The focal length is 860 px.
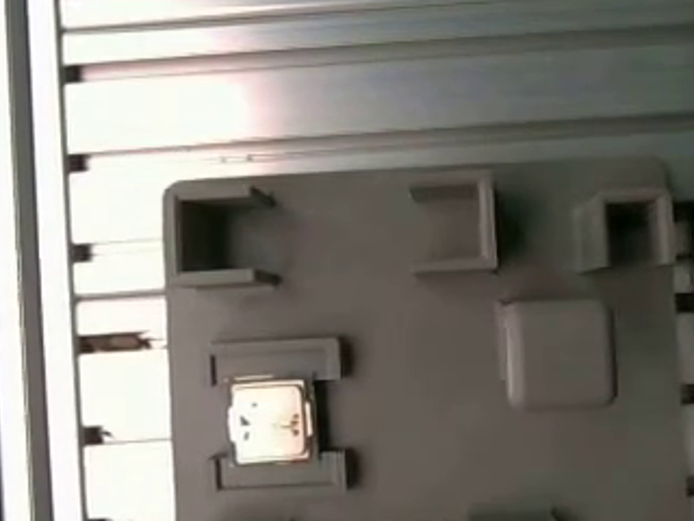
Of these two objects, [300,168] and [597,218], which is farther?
[300,168]

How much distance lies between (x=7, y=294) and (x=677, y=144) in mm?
300

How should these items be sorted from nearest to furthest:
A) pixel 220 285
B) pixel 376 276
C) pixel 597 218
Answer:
pixel 597 218, pixel 220 285, pixel 376 276

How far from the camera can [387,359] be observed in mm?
367

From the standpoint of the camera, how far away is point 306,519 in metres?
0.367

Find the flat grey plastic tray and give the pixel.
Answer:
(410, 322)

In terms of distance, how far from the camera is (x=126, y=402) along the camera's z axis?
38.7 cm

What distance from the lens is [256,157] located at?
0.386 m

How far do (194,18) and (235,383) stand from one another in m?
0.162

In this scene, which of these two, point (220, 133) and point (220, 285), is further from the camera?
point (220, 133)

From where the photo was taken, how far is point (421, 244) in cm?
36.7

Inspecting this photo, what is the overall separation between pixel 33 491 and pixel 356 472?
14.2cm

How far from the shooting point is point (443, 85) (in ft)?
1.237

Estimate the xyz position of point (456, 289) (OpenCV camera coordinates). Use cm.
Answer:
(4.7, 1.3, 36.5)

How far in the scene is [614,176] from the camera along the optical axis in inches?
14.25

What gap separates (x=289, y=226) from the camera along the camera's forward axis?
375 millimetres

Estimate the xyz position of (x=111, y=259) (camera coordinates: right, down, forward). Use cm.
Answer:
(-10.2, 0.0, 39.1)

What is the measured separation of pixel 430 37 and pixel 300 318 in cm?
13.5
